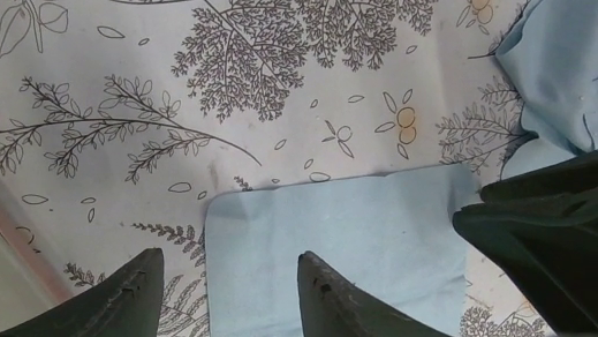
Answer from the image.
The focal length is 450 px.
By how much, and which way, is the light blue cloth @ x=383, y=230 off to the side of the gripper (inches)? Right: 2.8 inches.
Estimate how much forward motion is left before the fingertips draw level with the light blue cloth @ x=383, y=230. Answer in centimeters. 4.3 centimeters.
